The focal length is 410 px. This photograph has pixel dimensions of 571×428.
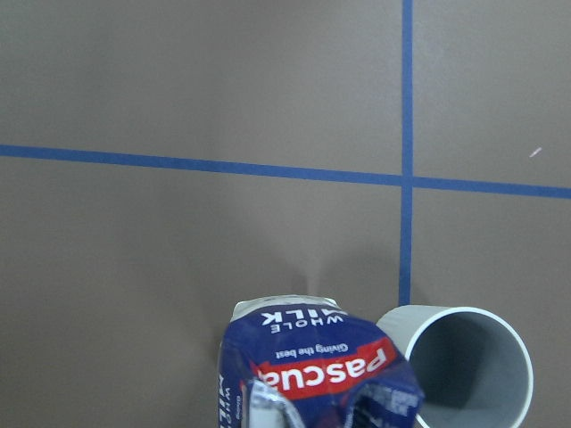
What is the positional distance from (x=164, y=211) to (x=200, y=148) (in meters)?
0.06

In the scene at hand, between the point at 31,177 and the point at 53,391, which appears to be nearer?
the point at 53,391

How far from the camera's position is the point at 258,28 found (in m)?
0.38

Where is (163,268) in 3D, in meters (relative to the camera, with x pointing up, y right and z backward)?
(-0.043, -0.101, -0.344)

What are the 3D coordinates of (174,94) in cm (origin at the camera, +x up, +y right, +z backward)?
(10.9, -9.9, -36.9)

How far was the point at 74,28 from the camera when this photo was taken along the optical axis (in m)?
0.38

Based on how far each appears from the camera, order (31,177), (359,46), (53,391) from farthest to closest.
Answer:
(359,46)
(31,177)
(53,391)

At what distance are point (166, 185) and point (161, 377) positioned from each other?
0.517 feet

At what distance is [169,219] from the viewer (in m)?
0.35

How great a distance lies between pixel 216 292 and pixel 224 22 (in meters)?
0.24

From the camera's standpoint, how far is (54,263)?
34.1 cm

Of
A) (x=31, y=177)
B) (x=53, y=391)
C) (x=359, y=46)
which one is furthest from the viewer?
(x=359, y=46)

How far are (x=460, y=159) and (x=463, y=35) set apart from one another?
0.400 ft

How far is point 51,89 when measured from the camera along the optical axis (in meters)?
0.36

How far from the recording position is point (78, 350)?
1.087ft

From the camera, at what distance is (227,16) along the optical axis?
0.38m

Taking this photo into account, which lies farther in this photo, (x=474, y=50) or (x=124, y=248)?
(x=474, y=50)

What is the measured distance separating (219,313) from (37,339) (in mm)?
146

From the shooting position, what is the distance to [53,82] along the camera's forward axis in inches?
14.40

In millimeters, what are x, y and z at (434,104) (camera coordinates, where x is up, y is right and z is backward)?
(102, 135, -378)

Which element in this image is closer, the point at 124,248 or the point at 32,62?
the point at 124,248

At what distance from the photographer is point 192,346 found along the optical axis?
336 mm

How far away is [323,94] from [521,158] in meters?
0.19
